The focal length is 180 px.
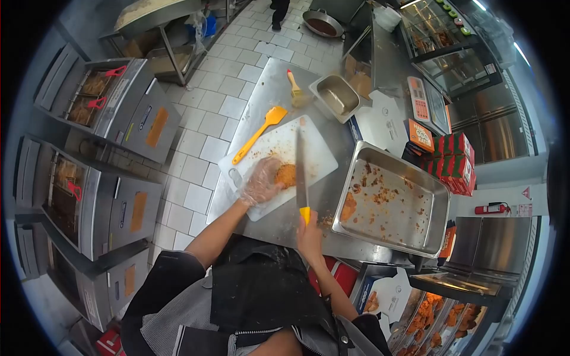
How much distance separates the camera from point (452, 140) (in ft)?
1.730

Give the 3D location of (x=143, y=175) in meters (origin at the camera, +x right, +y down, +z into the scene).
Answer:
(-1.087, -0.068, 1.131)

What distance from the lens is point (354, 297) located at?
2.072ft

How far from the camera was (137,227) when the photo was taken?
2.547ft

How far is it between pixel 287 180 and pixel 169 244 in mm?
1146

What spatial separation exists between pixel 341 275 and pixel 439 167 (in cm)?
76.3

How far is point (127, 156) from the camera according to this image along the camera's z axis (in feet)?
3.577

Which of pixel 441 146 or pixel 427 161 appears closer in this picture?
pixel 441 146

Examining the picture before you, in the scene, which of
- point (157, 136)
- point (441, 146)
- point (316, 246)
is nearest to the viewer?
point (316, 246)

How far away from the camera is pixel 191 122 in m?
1.253

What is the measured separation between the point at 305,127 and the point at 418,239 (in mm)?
674

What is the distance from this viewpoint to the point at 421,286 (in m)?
0.470

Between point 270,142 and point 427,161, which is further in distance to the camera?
point 427,161

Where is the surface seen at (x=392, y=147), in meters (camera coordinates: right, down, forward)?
(0.425, -0.140, 0.600)

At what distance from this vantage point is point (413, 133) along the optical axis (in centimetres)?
59.9

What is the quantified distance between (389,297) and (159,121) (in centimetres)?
148.1

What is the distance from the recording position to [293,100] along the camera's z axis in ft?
2.057

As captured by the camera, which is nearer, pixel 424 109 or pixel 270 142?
pixel 270 142

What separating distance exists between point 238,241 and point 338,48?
208.9 centimetres

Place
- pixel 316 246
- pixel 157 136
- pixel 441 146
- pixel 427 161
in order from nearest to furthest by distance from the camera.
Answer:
1. pixel 316 246
2. pixel 441 146
3. pixel 427 161
4. pixel 157 136

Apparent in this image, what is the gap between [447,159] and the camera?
1.780ft

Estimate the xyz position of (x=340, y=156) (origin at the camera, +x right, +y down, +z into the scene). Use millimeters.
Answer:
(224, -104, 668)

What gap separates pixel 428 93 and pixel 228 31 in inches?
70.58
